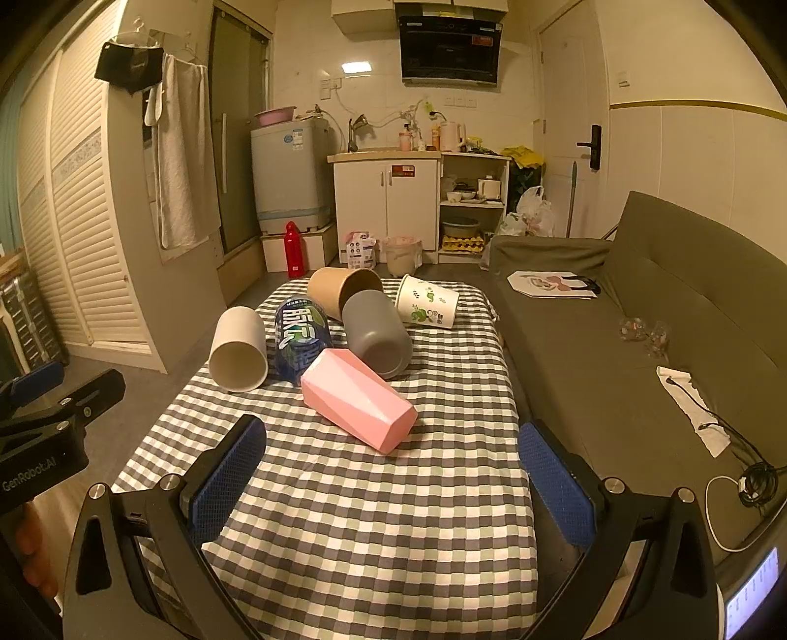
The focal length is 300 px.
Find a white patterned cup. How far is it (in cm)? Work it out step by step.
Location: (428, 307)
Opposite edges: (396, 296), (455, 310)
Span in the image = √((455 - 396)² + (310 - 296)²) = 61 px
Actual span ≈ 8.2 cm
Distance from the camera = focal length × actual span / span in the image = 300 × 8.2 / 61 = 40.3 cm
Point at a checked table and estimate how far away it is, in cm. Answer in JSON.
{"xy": [369, 516], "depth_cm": 20.2}
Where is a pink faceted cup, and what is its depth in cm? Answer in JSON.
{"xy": [356, 399], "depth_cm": 24.7}
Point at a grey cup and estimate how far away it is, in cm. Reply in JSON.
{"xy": [376, 332], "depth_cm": 31.7}
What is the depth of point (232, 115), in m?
1.38
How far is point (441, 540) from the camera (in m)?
0.18
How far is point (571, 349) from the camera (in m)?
0.71
